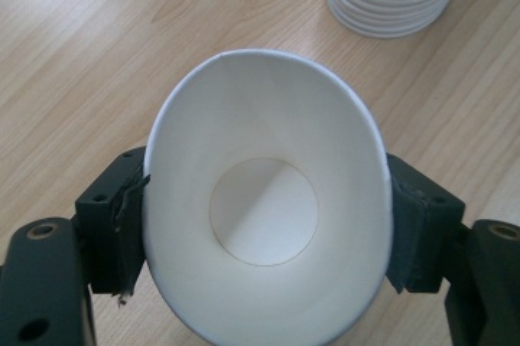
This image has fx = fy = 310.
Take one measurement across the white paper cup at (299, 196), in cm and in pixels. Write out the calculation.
Physical size ≈ 6.7 cm
Opposite edges: (145, 196), (390, 196)
Apparent size = 390 - 145 = 245 px
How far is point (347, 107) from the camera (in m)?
0.093
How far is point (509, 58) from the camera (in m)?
0.174
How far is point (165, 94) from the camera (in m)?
0.205
